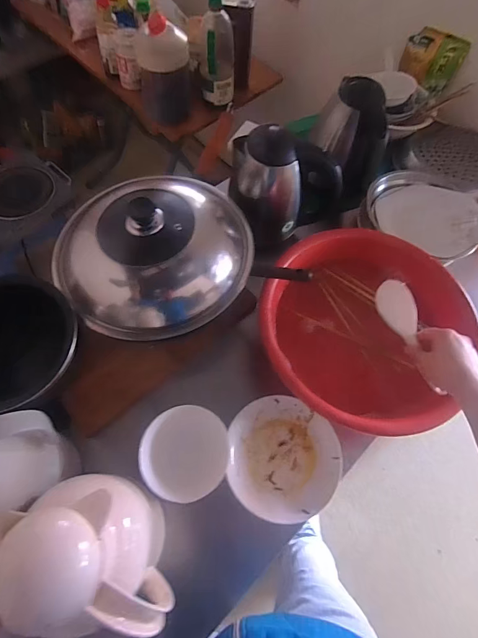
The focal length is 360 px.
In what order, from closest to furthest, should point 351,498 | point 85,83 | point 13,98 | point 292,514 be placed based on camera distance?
point 292,514 < point 351,498 < point 13,98 < point 85,83

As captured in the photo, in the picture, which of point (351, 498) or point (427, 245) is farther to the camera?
point (351, 498)

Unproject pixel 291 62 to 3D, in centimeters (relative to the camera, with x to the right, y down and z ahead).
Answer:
(17.1, -84.7, 114.4)

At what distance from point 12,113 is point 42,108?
13.6 cm

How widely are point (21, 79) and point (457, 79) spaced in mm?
1721

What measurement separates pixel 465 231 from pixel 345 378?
0.380 meters

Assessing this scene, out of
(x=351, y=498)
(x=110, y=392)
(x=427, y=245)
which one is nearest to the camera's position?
(x=110, y=392)

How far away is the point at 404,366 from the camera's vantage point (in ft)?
1.948

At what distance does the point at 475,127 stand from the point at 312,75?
20.64 inches

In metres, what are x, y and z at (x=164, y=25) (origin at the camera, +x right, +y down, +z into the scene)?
(-0.178, -0.704, 0.820)

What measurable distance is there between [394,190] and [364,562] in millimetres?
1134

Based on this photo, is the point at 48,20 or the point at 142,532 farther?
the point at 48,20

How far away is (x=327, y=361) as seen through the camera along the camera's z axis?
73.3 cm

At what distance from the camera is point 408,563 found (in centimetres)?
116.5

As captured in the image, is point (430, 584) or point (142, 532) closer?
point (142, 532)

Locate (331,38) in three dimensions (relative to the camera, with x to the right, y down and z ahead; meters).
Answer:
(0.271, -0.824, 1.020)

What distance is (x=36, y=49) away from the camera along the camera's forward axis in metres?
1.535

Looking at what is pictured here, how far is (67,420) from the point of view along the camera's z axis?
21.96 inches

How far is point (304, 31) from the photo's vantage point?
3.489 feet

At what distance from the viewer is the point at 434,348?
46.5cm

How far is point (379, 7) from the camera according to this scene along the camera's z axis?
887 mm

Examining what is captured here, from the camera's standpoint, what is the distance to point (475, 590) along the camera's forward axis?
3.690ft

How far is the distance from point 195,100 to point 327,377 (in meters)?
0.845
